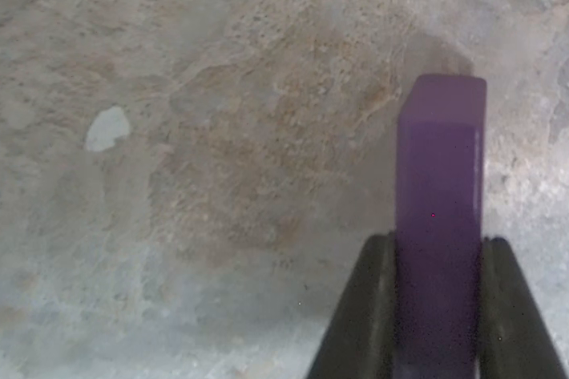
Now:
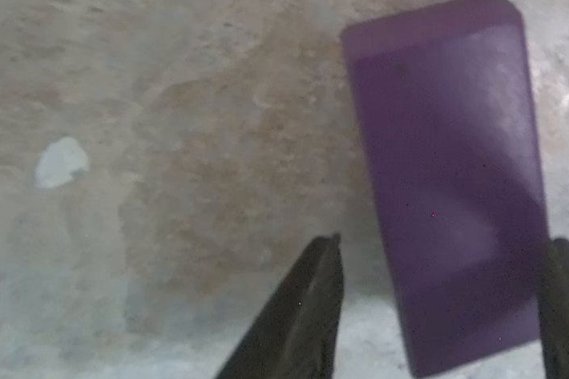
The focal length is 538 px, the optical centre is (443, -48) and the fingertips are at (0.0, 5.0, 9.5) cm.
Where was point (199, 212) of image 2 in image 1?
[217, 186]
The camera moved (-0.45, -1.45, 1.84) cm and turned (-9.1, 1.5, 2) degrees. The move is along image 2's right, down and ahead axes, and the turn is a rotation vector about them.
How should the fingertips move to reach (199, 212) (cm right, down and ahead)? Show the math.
Match in image 1: (217, 186)
Lens distortion: small
Corrected for the turn = (217, 186) rotated by (9.1, -1.5, -2) degrees = (220, 100)
Parallax in y = 100 − 212 = -112 px
Pixels from centre = 100 − (-48) = 148 px
Depth = (focal length × move down − pixels from centre × move ahead) / parallax = (538 × (-1.45) − 148 × 1.84) / (-112) = (-780.1 − 272.32) / (-112) = -1052.42 / (-112) = 9.4 cm
Right of the camera ≈ -4.2 cm
Down from the camera ≈ 4.2 cm
Offset = (right, down, depth) − fingertips = (-4.2, 4.2, 9.4) − (0.0, 5.0, 9.5) = (-4.2, -0.8, -0.1) cm
Between the fingers? maybe
